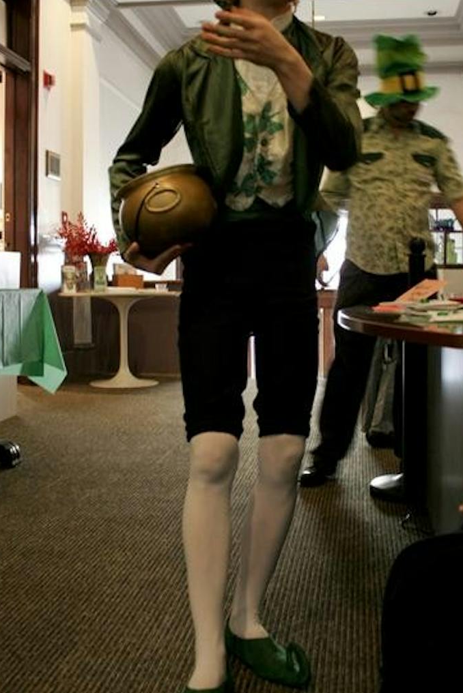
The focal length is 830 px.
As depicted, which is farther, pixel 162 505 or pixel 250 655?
pixel 162 505

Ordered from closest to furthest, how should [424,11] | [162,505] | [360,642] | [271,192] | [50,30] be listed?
1. [271,192]
2. [360,642]
3. [162,505]
4. [50,30]
5. [424,11]

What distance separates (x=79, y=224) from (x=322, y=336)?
2.81 metres

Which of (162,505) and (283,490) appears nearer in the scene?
(283,490)

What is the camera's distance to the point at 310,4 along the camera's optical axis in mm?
8708

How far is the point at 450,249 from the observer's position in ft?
30.0

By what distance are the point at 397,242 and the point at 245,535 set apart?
160 centimetres

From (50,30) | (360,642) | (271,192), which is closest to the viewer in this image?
(271,192)

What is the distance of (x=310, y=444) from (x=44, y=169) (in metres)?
3.75

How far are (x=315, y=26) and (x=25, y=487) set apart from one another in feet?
26.4

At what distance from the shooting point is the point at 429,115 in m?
10.7

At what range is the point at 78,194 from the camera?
23.8ft

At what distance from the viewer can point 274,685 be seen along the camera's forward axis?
1536 mm

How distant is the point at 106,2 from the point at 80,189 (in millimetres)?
1800

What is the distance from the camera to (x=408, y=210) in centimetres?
288

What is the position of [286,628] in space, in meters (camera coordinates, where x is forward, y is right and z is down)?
(1.81, 0.12, 0.60)

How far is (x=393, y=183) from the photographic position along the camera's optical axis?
2.90 meters

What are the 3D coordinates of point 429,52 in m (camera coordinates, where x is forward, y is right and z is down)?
(10.07, 2.47, -3.67)

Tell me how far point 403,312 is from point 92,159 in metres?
6.00

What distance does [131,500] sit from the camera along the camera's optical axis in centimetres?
291

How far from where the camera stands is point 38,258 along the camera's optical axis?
647 cm

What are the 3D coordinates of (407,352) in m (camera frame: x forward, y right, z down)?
(2.53, 0.54, 0.02)
